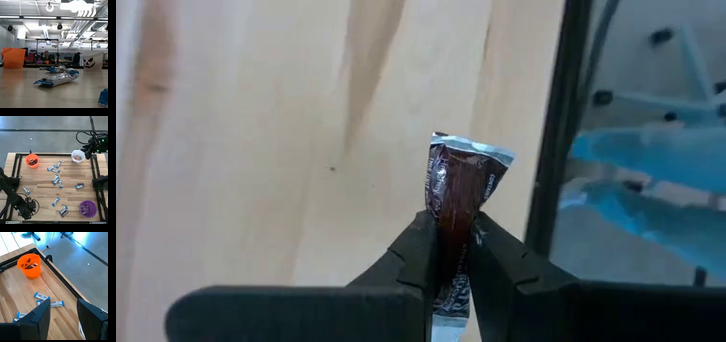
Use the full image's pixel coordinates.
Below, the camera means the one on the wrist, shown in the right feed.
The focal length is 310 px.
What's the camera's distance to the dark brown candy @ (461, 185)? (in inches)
3.9
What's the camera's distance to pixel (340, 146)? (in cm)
17.4
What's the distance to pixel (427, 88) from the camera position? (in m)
0.184
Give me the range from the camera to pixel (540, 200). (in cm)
20.8
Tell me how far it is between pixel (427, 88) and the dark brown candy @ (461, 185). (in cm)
10.2
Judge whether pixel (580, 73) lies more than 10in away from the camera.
Nope.
